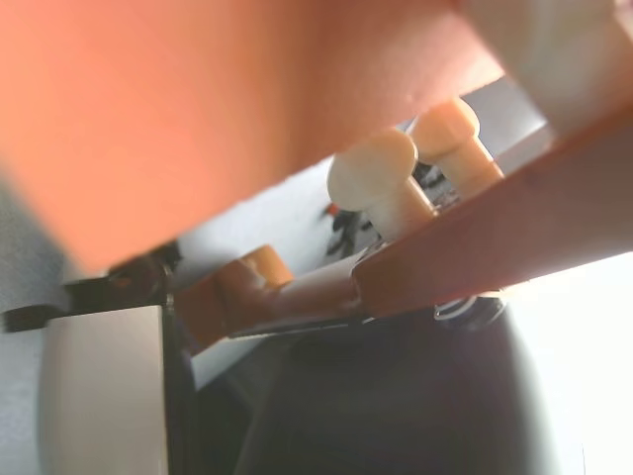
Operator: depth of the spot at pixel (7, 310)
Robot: 15.6 cm
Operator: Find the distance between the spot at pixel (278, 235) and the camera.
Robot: 33.5 cm
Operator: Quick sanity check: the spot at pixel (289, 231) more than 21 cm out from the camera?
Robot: Yes
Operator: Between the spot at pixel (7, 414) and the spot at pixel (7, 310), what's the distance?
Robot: 12.9 cm
